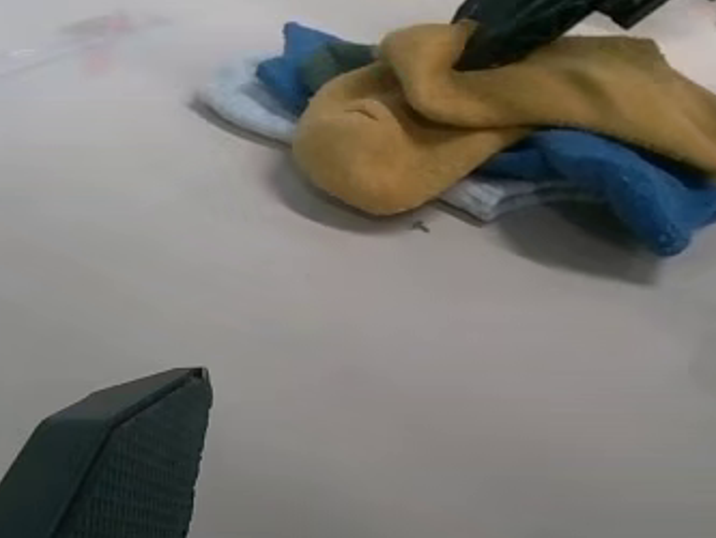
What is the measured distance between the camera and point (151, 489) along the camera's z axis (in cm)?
8.2

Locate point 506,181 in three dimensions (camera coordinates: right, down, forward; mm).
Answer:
(56, -32, 315)

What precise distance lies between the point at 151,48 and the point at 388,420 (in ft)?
0.905

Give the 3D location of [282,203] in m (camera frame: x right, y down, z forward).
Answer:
(-0.026, -0.023, 0.310)

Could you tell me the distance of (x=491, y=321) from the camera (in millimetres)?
259

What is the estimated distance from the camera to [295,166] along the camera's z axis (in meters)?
0.334

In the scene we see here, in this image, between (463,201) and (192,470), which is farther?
(463,201)

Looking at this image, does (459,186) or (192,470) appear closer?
(192,470)

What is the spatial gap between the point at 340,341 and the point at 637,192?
0.112 meters

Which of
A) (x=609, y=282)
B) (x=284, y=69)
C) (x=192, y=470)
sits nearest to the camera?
(x=192, y=470)

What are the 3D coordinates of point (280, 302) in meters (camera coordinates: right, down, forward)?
(-0.023, 0.011, 0.260)

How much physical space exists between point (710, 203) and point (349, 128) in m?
0.137

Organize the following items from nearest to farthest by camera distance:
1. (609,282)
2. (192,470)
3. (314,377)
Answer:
(192,470), (314,377), (609,282)

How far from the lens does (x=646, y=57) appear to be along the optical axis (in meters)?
0.334

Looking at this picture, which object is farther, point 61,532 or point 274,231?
point 274,231

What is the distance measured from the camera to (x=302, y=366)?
23.4cm

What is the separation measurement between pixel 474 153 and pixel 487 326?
0.254 feet

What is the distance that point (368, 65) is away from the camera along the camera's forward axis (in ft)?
1.117

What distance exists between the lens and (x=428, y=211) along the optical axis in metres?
0.313

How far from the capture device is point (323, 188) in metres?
0.305

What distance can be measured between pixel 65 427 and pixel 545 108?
259mm

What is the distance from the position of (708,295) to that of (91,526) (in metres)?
0.255

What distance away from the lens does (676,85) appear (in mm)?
330
